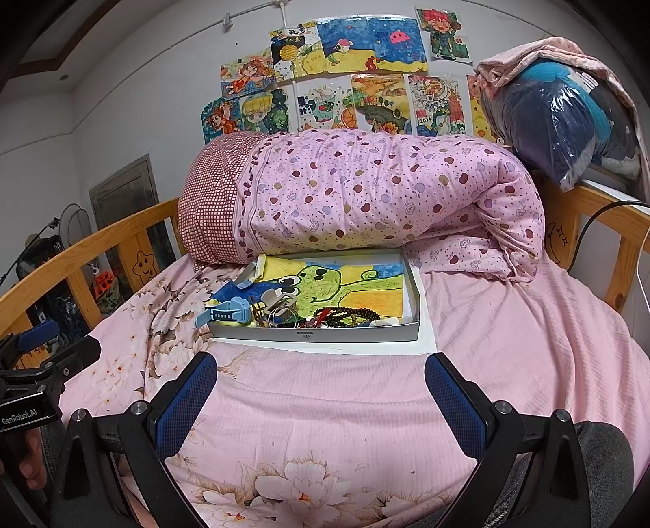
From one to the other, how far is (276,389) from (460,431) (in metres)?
0.260

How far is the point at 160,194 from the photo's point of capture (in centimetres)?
126.6

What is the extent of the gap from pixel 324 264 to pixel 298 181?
196mm

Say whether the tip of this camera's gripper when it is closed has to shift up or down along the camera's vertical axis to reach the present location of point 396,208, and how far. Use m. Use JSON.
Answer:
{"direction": "up", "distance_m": 0.172}

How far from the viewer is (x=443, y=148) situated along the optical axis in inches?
15.88

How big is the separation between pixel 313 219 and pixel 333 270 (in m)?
0.119

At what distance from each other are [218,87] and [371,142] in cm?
104.1

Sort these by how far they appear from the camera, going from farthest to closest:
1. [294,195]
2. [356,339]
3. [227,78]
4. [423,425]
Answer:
1. [227,78]
2. [294,195]
3. [356,339]
4. [423,425]

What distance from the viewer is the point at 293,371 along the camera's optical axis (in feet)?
1.038

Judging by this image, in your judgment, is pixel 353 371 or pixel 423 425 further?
pixel 353 371

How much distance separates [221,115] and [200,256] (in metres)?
0.911

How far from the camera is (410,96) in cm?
85.7

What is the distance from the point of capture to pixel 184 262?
25.79 inches

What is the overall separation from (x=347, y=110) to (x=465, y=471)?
124.9 cm

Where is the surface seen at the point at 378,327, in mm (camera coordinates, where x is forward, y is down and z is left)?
(325, 60, -77)

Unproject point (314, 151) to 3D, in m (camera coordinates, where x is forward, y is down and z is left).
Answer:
(0.534, -0.311, 0.016)

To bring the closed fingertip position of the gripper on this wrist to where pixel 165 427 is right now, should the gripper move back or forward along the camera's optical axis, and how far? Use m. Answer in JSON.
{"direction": "back", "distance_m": 0.071}

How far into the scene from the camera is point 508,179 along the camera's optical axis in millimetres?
329

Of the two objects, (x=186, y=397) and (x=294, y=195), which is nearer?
(x=186, y=397)

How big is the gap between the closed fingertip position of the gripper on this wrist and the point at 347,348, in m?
0.225

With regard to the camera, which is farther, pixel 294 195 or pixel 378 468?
pixel 294 195

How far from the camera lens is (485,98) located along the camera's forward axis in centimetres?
46.8

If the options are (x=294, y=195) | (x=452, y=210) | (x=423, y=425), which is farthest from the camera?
(x=294, y=195)

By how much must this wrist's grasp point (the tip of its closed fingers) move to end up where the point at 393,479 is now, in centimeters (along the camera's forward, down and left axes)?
(4.0, 14.3, -6.5)

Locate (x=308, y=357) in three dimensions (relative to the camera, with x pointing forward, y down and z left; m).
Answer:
(0.339, 0.104, 0.017)

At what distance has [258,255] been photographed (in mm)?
570

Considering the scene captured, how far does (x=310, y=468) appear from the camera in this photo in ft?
0.631
